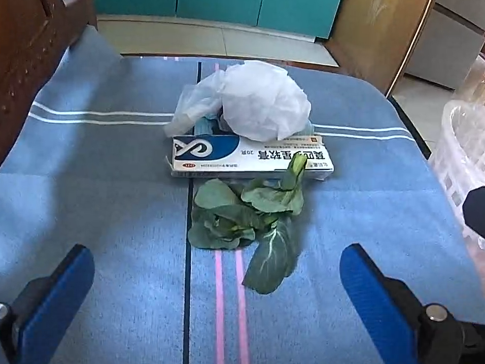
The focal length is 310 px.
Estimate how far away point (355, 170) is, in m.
0.280
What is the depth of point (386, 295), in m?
0.074
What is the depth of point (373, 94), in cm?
38.2
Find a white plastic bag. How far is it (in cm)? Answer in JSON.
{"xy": [263, 105], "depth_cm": 22.2}
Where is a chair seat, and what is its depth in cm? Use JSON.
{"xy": [170, 355], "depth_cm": 15.5}
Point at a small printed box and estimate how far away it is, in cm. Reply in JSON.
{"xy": [232, 156], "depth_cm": 24.7}
